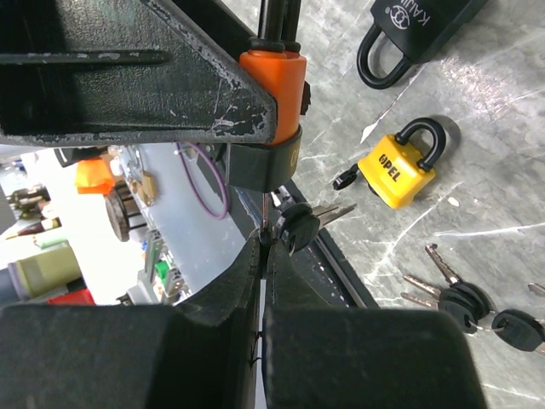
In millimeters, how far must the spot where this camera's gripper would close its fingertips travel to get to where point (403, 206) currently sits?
143

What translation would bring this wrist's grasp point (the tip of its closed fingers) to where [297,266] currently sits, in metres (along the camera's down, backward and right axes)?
(0.061, -0.270, 0.029)

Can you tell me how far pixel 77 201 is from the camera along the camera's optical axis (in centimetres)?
237.9

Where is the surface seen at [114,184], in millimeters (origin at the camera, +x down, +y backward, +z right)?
(-122, -2240, -1103)

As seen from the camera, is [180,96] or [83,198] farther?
[83,198]

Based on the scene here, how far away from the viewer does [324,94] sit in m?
0.306

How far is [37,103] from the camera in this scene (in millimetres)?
101

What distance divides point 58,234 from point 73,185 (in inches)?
14.86

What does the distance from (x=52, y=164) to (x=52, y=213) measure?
1.199 feet

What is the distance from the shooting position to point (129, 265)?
7.438 ft

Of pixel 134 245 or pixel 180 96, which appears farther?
pixel 134 245

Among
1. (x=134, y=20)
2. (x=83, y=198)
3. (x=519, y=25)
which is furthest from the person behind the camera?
(x=83, y=198)

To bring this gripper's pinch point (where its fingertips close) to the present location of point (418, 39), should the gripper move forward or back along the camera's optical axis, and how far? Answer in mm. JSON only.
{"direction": "forward", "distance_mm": 53}

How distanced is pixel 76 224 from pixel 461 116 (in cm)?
260.5

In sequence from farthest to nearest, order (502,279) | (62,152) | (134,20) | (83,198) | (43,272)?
(83,198), (43,272), (62,152), (502,279), (134,20)

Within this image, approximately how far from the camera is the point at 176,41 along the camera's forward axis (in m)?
0.091

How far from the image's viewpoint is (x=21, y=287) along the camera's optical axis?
2002mm

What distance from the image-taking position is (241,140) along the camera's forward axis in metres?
0.100

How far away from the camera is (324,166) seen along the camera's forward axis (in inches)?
13.14

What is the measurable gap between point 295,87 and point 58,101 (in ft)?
0.243

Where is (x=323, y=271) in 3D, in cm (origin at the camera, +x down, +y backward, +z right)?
(7.8, -38.3, 5.1)

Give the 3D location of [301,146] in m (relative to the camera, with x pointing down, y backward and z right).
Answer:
(-0.059, -0.351, 0.024)

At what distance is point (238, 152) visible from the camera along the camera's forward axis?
4.17 inches

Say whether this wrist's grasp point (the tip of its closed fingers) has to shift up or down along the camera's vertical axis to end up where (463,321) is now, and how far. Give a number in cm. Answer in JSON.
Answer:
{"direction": "down", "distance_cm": 6.9}

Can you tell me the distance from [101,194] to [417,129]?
2590mm

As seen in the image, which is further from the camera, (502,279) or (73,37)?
(502,279)

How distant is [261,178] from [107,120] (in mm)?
51
